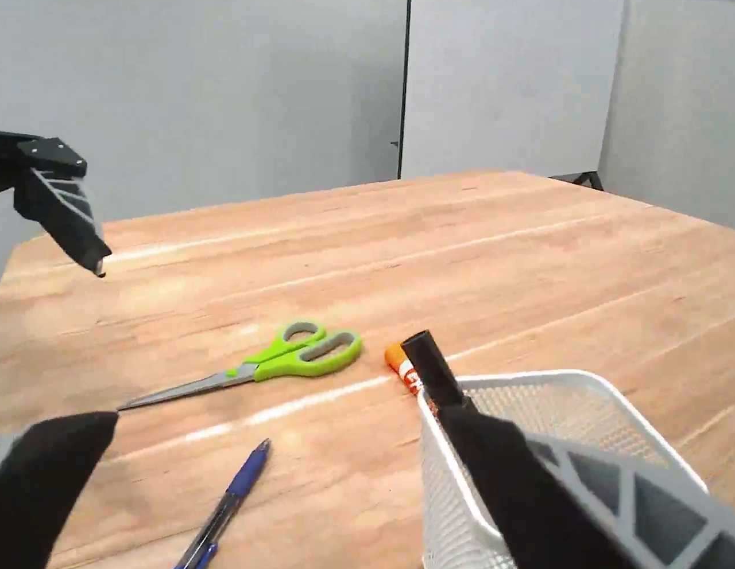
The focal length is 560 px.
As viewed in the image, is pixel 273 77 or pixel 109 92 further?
pixel 273 77

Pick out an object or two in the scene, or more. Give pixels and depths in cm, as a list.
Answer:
- blue pen [212, 527]: 30.0 cm
- green-handled scissors [267, 366]: 44.1 cm

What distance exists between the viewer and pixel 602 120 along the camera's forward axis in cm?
277.2

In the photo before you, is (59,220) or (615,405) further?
(615,405)

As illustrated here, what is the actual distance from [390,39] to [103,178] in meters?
1.279

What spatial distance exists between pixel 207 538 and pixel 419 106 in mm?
2094

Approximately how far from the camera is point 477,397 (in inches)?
10.78

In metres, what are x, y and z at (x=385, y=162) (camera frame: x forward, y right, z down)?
(2.468, 0.090, -0.541)

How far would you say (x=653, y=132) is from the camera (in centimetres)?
266.1

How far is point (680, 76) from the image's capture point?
8.210 ft

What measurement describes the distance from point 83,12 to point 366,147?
4.030 feet

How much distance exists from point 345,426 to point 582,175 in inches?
111.34

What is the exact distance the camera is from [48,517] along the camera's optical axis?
0.083 meters

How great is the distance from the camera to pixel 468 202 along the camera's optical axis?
0.924 meters

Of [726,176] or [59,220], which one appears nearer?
[59,220]

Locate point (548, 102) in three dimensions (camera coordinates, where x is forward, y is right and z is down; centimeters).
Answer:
(252.9, 81.8, -81.0)

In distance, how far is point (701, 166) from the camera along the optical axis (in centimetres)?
250.8

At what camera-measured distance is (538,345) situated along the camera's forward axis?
0.520m
